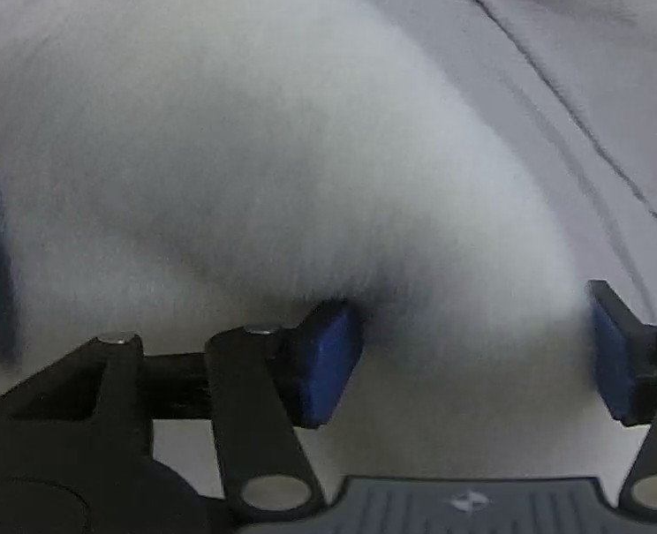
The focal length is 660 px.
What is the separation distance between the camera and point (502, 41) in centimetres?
61.6

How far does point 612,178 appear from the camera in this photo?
679 mm

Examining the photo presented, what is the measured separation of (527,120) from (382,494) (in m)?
0.575

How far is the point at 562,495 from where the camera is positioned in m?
0.063

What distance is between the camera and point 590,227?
0.584 m

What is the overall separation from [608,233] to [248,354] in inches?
23.19

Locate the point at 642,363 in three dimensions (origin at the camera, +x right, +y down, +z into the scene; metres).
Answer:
(0.050, 0.017, 0.099)

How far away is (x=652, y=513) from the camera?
5.9cm

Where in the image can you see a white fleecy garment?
[263,137]

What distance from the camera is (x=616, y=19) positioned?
2.181 ft

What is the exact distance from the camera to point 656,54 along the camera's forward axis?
0.678 meters

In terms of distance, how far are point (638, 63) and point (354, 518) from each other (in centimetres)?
75.9

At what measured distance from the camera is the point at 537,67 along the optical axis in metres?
0.646

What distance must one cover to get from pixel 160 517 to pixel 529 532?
1.44 inches

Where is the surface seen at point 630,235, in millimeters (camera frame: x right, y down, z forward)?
(329, -28, 671)
